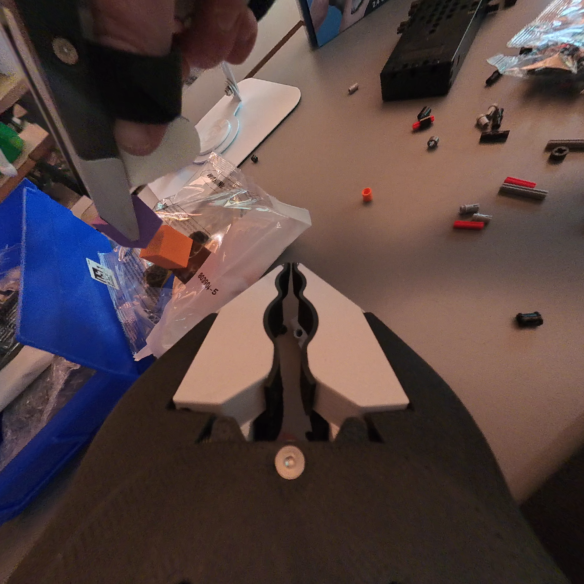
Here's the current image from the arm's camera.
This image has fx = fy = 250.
Operator: Quick one: depth of the spot at 401,214? Report lengths in centimeters.
Robot: 18.4
Operator: Guess how far the spot at 0,467 is from the lens. Report lengths in centimeters.
Robot: 19.0
Operator: Tell me the distance from the viewpoint to the spot at 458,401. Report lengths in centimeters.
Robot: 6.4
Operator: Find the distance between the spot at 35,144 and the camera. Report lengths in centimeters.
Robot: 119.4
Operator: Which one is more in the foreground, the spot at 128,209 or the spot at 557,53?
Robot: spot at 128,209
Operator: Say the depth of the spot at 108,244. Report lengths in centimeters.
Robot: 34.9
Operator: If I drew a straight line from the spot at 458,401 to the spot at 35,144, how long would it be? Report lengths in centimeters.
Robot: 187.3
